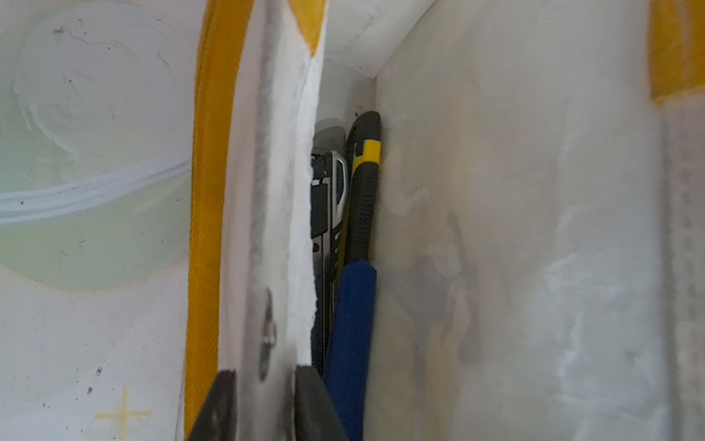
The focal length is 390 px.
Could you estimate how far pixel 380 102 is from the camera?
0.29m

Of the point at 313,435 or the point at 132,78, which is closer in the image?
the point at 313,435

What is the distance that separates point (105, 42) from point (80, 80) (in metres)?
0.03

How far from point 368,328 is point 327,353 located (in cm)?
3.0

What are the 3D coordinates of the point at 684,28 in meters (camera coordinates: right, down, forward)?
(0.090, -0.051, 0.126)

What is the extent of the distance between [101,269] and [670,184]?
27.1 centimetres

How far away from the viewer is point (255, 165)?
84 millimetres

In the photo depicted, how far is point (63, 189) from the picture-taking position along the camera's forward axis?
22.4 cm

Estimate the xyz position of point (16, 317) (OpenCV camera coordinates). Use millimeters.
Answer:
(-206, 57, 211)

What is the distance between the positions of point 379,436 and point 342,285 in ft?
0.26

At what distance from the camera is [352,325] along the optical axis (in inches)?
9.75

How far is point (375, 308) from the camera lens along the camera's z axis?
26.1 centimetres

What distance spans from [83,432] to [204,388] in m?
0.17

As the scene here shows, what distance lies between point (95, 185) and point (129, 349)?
101 mm

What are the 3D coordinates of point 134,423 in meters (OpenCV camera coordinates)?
(-0.135, 0.118, 0.235)

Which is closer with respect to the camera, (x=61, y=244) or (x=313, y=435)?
(x=313, y=435)

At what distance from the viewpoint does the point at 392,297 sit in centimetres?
25.1

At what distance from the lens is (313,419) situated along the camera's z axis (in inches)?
3.17

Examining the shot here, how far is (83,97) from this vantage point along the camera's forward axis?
231mm

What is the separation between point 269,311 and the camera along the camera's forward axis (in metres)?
0.08

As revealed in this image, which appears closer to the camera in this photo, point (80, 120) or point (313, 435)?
point (313, 435)
